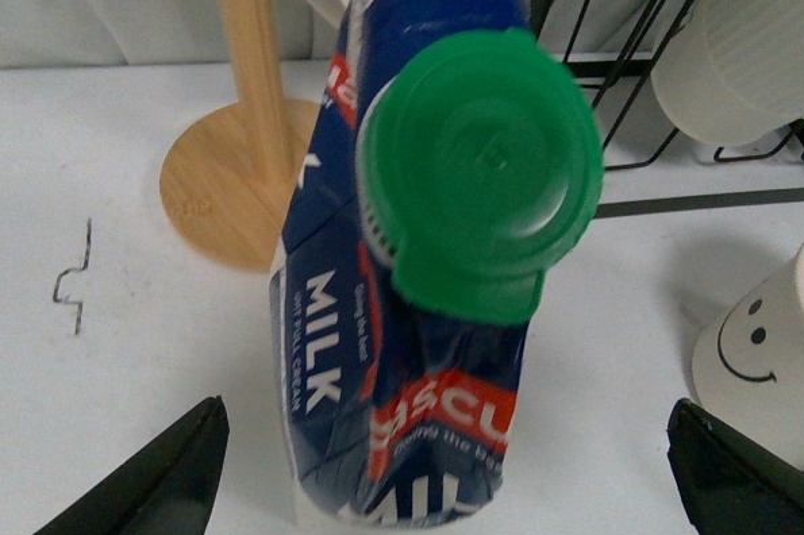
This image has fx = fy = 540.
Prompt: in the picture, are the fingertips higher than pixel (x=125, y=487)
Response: Yes.

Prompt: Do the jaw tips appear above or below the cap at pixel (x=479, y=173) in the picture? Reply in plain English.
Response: In the picture, the jaw tips are below the cap at pixel (x=479, y=173).

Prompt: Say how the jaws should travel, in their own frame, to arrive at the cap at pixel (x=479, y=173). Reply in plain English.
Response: Looks like 1 millimeter to the right, 50 millimeters up and 18 millimeters back.

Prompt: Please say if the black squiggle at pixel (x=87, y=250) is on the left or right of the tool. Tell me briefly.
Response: Confirmed: left.

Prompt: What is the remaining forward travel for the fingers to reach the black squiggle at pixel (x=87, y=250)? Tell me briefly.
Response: About 184 millimeters.

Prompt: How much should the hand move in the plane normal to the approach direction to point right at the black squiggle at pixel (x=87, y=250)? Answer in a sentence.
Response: To center the black squiggle at pixel (x=87, y=250) on the tool axis, the gripper moves 172 millimeters left and 57 millimeters down.

